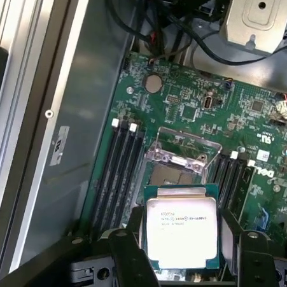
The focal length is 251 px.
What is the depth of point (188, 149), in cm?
29.3
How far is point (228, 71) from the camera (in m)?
0.301
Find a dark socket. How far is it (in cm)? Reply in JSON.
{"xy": [179, 167], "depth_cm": 29.0}
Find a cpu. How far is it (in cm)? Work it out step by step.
Position in the image: (181, 232)
Edges: (178, 186), (181, 268)
Span in the image = √((181 − 178)² + (268 − 186)²) = 82 px
Real span ≈ 4.3 cm
Depth = focal length × real span ÷ span in the image = 251 × 4.3 ÷ 82 = 13.2 cm
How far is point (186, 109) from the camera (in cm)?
29.1
